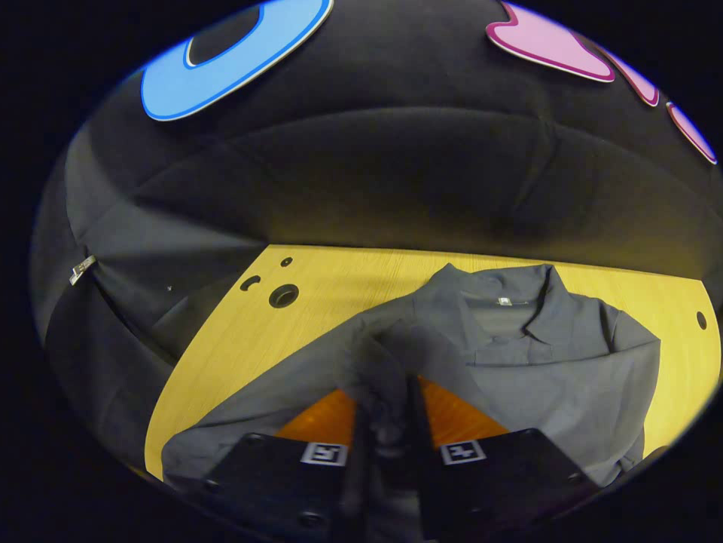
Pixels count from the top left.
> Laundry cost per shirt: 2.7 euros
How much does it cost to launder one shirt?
2.7 euros
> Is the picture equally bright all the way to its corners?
No, the corners are black around the rounded wide-angle view.
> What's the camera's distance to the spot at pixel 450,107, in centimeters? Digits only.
15.0
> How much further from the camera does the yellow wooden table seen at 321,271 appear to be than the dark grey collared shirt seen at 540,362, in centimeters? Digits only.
21.9
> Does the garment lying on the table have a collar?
Yes, it does.
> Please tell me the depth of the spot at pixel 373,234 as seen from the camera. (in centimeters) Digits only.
36.6
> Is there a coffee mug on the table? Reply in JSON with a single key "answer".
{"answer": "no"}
